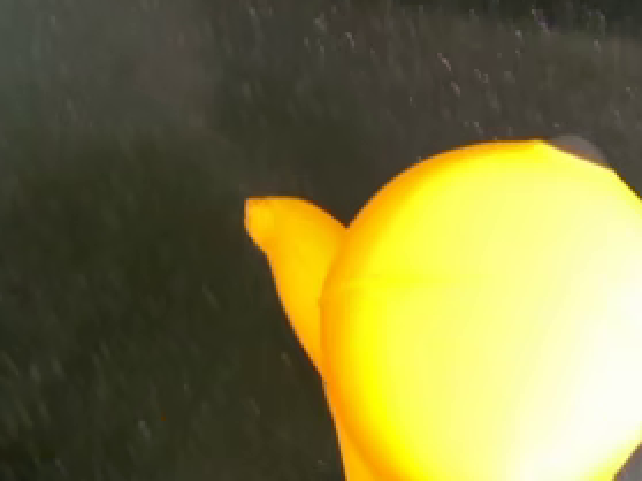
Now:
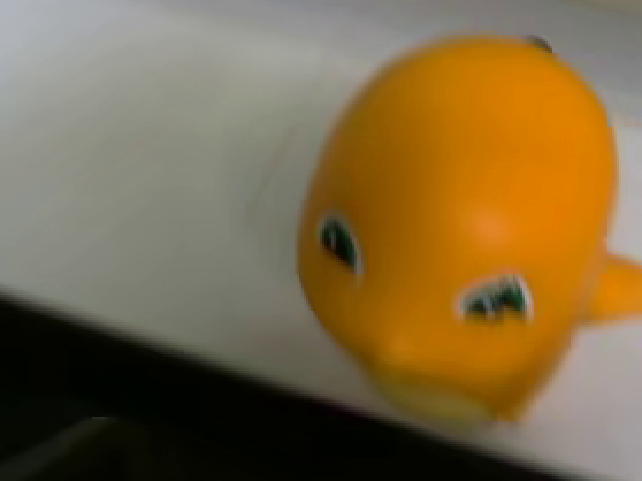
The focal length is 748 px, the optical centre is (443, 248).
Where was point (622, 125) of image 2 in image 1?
out of view
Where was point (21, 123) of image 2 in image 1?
out of view
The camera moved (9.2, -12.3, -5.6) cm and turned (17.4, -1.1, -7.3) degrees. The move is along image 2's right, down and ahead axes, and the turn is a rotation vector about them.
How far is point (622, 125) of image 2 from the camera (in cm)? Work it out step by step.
In image 1: out of view, so can't triangulate
Estimated depth: about 28.9 cm
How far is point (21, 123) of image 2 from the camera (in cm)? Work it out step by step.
In image 1: out of view, so can't triangulate
Estimated depth: about 28.6 cm
